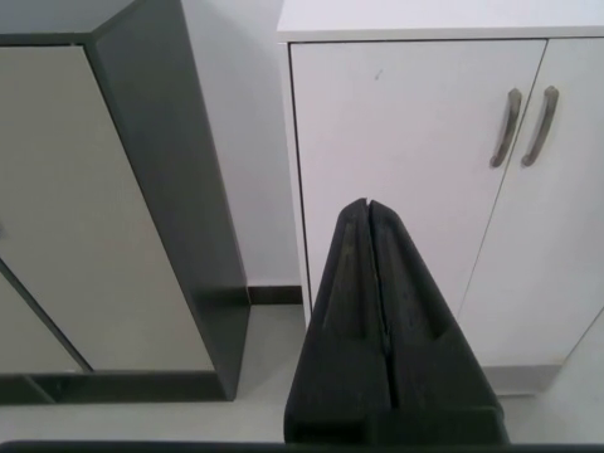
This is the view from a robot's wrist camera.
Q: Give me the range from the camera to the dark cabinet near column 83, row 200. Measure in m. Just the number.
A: 0.572
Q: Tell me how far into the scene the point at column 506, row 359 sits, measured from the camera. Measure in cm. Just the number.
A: 83.6
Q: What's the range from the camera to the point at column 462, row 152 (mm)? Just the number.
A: 499
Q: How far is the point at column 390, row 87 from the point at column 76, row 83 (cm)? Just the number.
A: 33.4
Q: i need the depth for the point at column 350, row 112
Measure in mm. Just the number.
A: 469
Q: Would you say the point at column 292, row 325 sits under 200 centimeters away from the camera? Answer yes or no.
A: Yes
